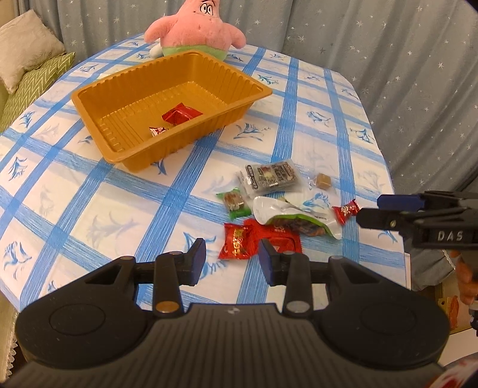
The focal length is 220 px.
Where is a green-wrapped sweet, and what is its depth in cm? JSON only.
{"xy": [234, 201], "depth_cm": 25.9}
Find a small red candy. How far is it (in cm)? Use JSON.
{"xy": [346, 210], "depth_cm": 27.2}
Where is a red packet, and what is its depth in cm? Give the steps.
Location: (180, 115)
Opposite edges: (164, 121), (192, 108)
Apparent size = √((192 - 164)² + (121 - 108)²) = 31 px
Real size ≈ 4.7 cm
Distance from the camera = focal length · real size / apparent size = 220 · 4.7 / 31 = 33.4 cm
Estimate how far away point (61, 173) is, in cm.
25.6
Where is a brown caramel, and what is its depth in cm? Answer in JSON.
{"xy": [323, 181], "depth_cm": 30.4}
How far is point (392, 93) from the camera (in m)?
0.682
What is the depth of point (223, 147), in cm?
33.2
